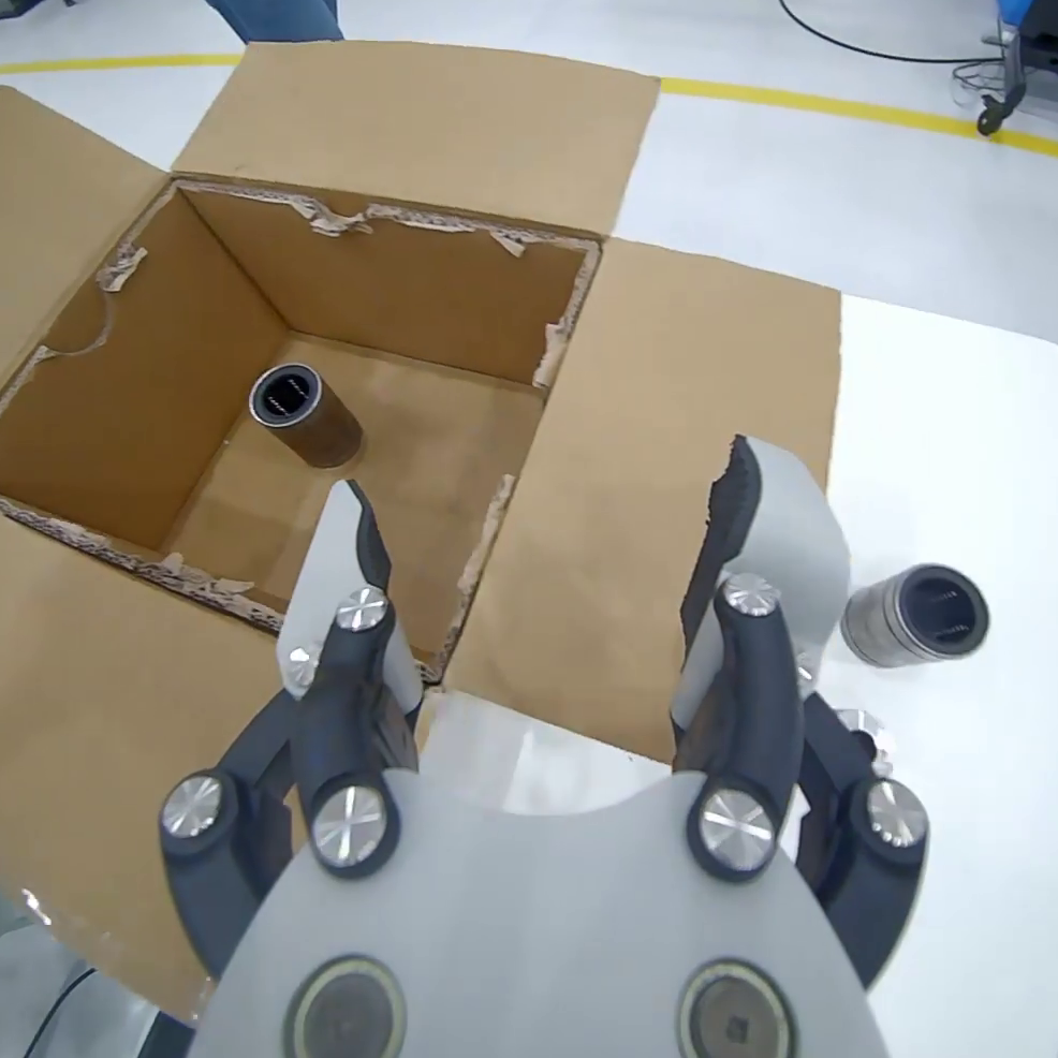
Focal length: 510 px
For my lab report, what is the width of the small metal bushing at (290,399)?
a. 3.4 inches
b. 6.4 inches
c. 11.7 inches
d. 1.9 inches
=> d. 1.9 inches
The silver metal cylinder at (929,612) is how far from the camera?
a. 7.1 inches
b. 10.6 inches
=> b. 10.6 inches
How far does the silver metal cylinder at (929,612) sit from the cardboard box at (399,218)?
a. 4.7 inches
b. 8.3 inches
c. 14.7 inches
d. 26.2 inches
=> c. 14.7 inches
